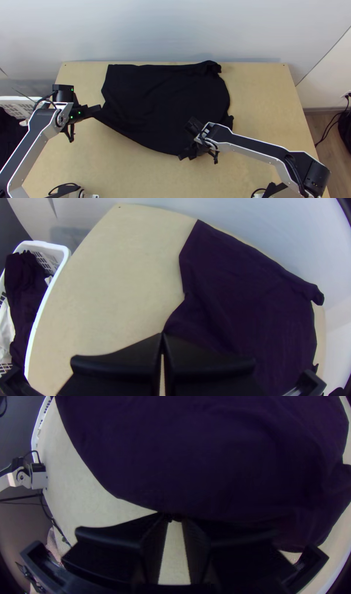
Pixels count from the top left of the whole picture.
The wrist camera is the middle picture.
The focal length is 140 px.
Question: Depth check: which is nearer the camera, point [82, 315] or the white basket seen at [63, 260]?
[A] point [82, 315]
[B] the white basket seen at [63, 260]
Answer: A

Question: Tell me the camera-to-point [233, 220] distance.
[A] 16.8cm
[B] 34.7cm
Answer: B

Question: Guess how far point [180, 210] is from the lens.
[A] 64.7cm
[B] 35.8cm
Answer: B

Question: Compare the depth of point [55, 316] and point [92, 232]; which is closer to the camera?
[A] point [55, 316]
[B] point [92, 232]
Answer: A

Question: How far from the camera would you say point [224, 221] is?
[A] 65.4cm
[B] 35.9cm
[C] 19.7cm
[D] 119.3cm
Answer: B

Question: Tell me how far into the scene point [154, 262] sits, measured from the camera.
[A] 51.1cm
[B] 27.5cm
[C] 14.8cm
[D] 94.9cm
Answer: B

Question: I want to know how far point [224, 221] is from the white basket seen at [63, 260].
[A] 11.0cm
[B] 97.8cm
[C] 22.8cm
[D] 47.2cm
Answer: D

